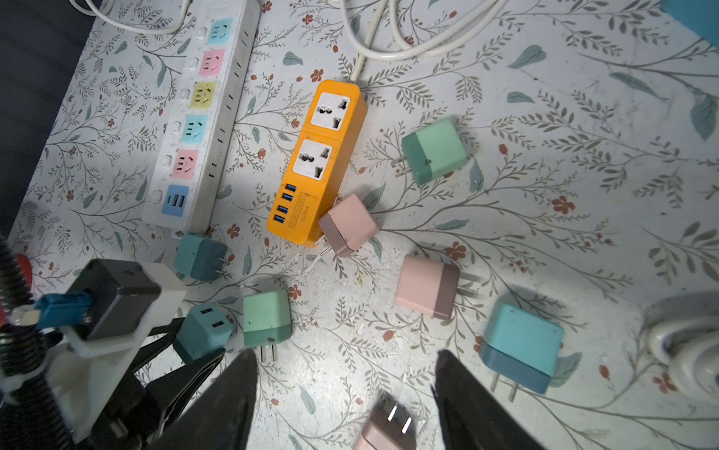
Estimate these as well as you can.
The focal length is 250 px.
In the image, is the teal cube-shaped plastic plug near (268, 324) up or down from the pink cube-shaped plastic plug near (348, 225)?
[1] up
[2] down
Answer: [2]
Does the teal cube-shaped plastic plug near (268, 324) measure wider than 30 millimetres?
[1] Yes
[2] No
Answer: [1]
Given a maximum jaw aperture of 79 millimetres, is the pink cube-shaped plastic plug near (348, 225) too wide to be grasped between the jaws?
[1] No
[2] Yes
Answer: [1]
